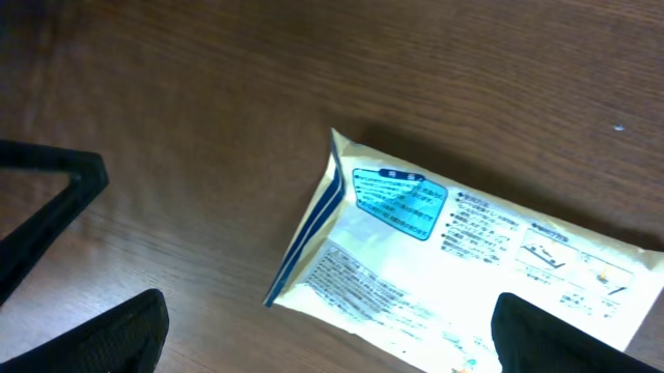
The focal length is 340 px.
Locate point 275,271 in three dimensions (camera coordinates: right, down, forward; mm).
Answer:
(-41, 67, 259)

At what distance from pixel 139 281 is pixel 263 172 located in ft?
0.487

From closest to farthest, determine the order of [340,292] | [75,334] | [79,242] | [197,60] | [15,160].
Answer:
[75,334], [15,160], [340,292], [197,60], [79,242]

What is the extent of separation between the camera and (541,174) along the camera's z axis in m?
0.215

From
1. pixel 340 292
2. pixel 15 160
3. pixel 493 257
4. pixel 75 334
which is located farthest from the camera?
pixel 340 292

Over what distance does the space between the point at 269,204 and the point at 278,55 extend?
0.112m

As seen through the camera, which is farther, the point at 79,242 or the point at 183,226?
the point at 79,242

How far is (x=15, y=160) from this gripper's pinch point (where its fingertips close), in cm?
11.5

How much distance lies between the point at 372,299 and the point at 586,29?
214 mm

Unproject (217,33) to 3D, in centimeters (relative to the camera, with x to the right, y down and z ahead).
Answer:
(-8.7, -11.8, 26.0)

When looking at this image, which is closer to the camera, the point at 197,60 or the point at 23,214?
the point at 197,60

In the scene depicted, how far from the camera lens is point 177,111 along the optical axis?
0.271 m

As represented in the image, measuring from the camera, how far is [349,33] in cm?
23.8

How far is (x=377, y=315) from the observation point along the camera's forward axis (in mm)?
214

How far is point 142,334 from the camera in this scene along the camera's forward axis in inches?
3.27

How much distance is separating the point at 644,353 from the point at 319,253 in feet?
0.689

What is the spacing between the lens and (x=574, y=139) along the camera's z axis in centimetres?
21.0

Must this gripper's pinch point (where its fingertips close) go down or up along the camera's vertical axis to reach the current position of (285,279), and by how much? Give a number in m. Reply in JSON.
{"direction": "down", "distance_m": 0.029}

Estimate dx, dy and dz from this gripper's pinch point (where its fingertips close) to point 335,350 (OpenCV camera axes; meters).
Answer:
(0.005, 0.089, 0.156)

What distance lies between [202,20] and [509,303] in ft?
0.916

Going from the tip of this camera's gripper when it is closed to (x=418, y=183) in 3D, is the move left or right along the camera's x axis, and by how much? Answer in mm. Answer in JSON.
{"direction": "right", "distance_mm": 52}

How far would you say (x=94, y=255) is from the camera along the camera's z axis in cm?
29.6

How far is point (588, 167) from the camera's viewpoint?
0.685 ft

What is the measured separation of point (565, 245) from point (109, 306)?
13.86 inches

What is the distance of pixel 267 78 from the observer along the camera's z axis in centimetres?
25.3

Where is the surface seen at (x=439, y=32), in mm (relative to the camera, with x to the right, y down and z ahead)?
(74, -103, 225)

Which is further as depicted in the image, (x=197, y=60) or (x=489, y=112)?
(x=197, y=60)
